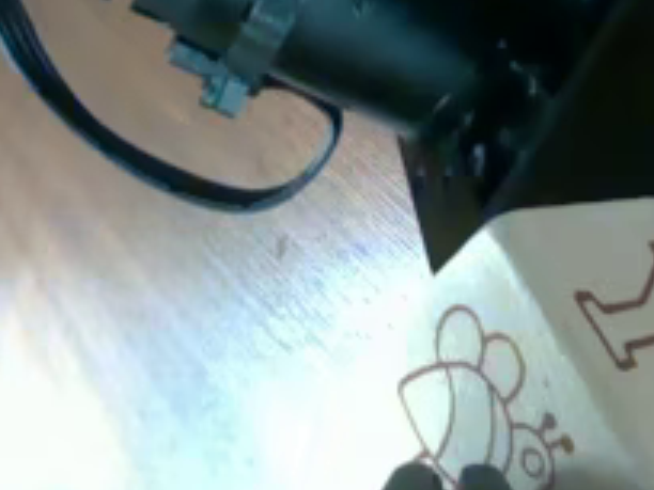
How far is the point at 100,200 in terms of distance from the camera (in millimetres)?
505

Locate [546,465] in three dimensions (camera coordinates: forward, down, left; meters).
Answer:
(0.101, 0.021, -0.021)

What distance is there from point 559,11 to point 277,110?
0.819 feet

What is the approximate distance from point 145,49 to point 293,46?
0.332 m

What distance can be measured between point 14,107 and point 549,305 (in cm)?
53.6

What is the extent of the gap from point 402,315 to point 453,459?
0.747 ft

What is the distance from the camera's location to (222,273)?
1.378 ft

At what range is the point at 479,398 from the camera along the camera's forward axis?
0.349ft

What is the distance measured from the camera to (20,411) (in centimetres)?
57.3

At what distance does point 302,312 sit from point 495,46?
231 mm

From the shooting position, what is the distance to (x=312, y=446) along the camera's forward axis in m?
0.373

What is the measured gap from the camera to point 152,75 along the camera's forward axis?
18.47 inches

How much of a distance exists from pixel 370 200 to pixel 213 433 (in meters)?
0.130

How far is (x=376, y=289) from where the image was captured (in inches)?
13.63

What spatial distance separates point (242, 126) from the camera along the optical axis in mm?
411

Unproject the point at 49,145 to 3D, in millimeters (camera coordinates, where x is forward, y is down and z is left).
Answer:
(554, -53, 141)

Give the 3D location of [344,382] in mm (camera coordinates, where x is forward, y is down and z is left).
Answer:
(360, 46, -7)

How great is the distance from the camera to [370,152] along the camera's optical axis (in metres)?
0.349
